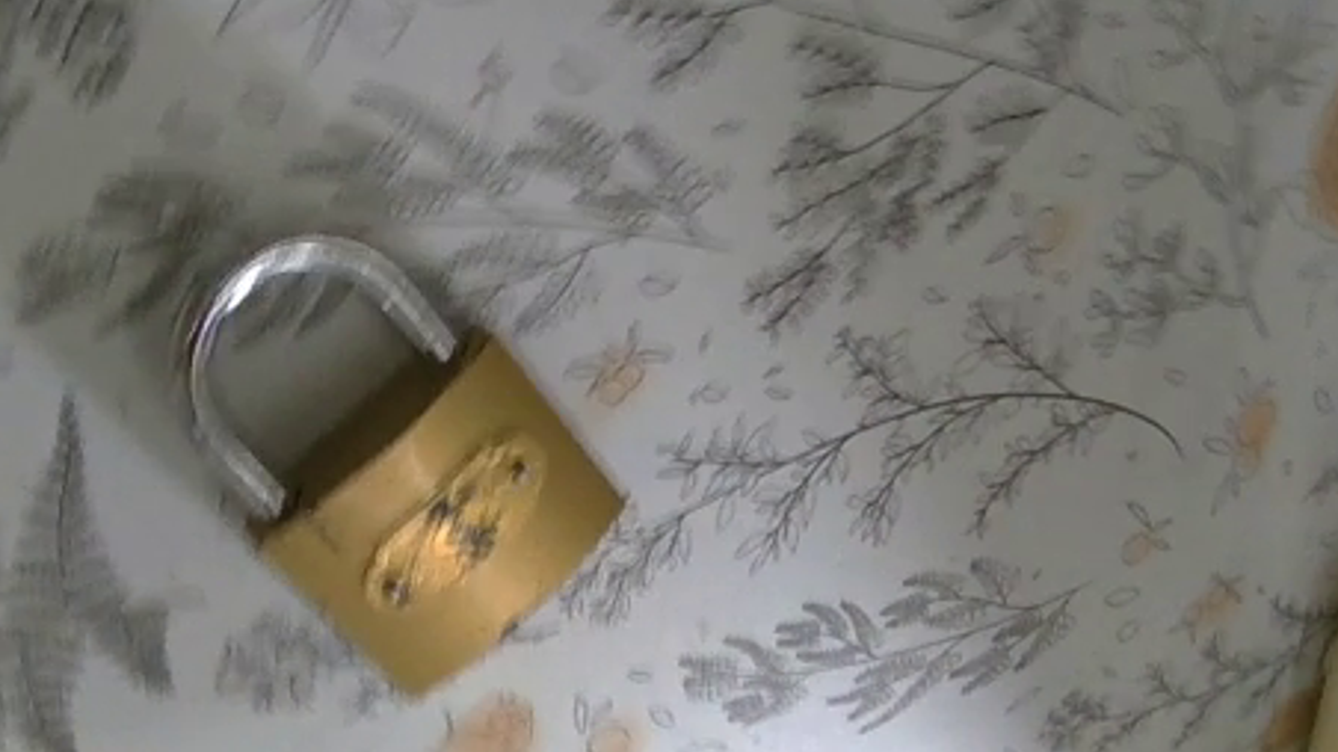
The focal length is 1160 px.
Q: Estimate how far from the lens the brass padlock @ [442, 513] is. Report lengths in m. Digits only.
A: 0.170
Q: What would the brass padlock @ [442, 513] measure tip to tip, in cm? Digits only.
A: 6.8
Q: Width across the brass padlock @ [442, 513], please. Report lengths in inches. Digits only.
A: 1.8
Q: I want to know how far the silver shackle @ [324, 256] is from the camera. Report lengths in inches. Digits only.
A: 6.6
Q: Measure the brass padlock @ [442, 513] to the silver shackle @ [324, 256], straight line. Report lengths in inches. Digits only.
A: 1.6
